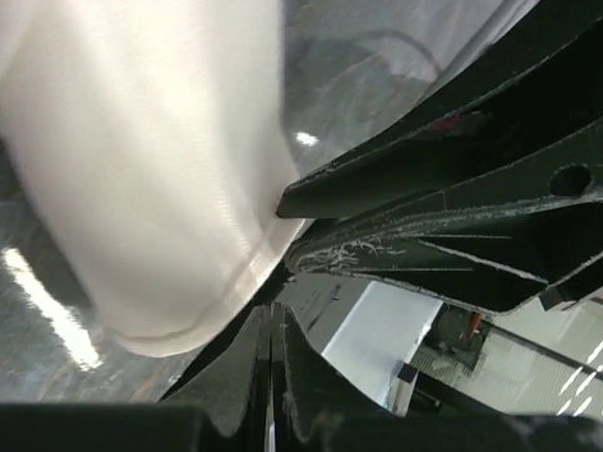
Tell me if pixel <307, 396> is beyond 0.18 metres from the camera.
no
I want to know how far pixel <362, 160> is from pixel <363, 253>. Use m.
0.029 metres
Estimate the true distance between pixel <537, 13> and pixel <3, 267>. Use m.
0.156 metres
Depth of pixel <363, 253> from the viewer? Use m.
0.156 metres
